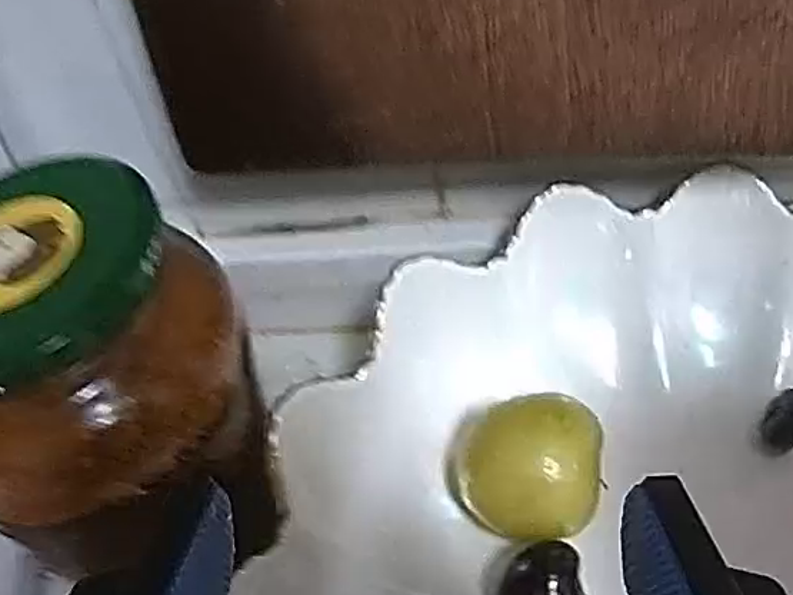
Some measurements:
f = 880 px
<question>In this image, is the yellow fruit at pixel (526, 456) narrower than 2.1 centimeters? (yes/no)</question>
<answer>No.</answer>
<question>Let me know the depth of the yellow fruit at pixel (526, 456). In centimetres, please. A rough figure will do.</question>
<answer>25 centimeters.</answer>
